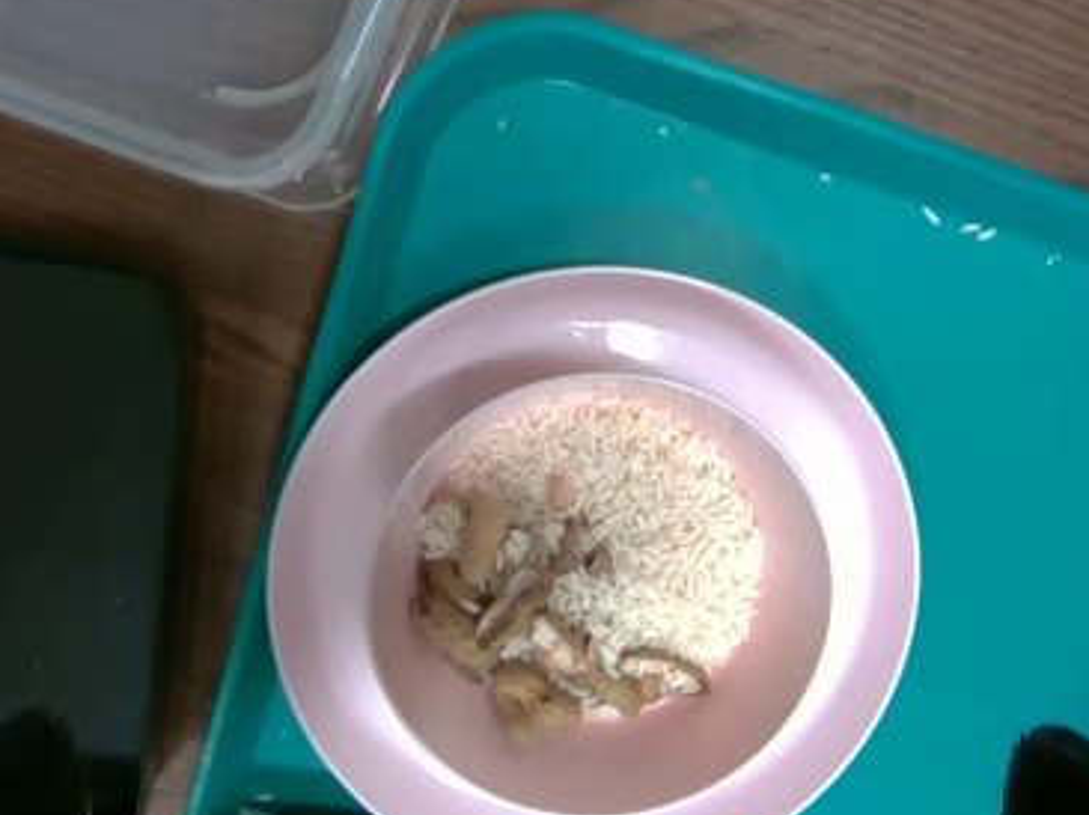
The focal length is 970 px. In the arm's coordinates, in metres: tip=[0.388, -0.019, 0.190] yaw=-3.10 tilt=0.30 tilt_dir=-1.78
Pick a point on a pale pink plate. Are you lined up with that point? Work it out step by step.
Pale pink plate: at (554, 325)
Going straight down, the gripper lands at: (494, 437)
Error right in the image ≈ 0.016 m
Error up in the image ≈ 0.031 m
Image right, in the arm's axes = (cos(yaw), sin(yaw)) = (cos(-3.10), sin(-3.10)) = (-0.999, -0.042)
Image up, in the arm's axes = (-sin(yaw), cos(yaw)) = (0.042, -0.999)
Move = error right * image right + error up * image up = 0.016 * (-0.999, -0.042) + 0.031 * (0.042, -0.999) = (-0.015, -0.032) m
New position = tip + move = (0.388, -0.019) + (-0.015, -0.032) = (0.373, -0.051) m
Distance to move = sqrt((-0.015)^2 + (-0.032)^2) = 0.035 m
Lined up (within 0.02 m)? 0.035 >= 0.02, so no
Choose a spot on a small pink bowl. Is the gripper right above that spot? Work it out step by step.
Small pink bowl: at (608, 771)
Going straight down, the gripper lands at: (494, 437)
Error right in the image ≈ 0.032 m
Error up in the image ≈ -0.093 m
Image right, in the arm's axes = (cos(yaw), sin(yaw)) = (cos(-3.10), sin(-3.10)) = (-0.999, -0.042)
Image up, in the arm's axes = (-sin(yaw), cos(yaw)) = (0.042, -0.999)
Move = error right * image right + error up * image up = 0.032 * (-0.999, -0.042) + (-0.093) * (0.042, -0.999) = (-0.036, 0.092) m
New position = tip + move = (0.388, -0.019) + (-0.036, 0.092) = (0.352, 0.073) m
Distance to move = sqrt((-0.036)^2 + 0.092^2) = 0.099 m
Lined up (within 0.02 m)? 0.099 >= 0.02, so no
